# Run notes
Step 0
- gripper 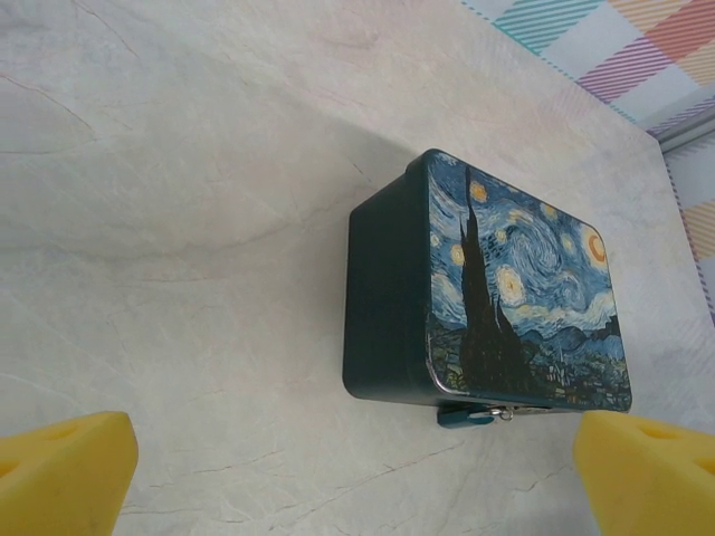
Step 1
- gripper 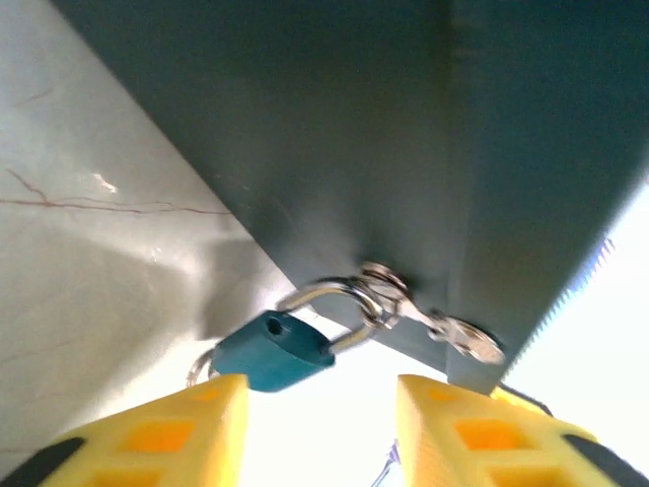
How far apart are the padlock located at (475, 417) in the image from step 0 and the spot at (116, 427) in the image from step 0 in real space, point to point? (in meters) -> 0.22
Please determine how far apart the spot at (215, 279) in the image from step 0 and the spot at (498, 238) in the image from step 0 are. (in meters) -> 0.15
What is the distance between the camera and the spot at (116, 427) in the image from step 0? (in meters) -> 0.09
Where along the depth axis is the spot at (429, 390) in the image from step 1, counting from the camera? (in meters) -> 0.08
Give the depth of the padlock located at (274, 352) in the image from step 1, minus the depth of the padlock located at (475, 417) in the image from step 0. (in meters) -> -0.16
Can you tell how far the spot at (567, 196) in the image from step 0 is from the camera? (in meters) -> 0.47
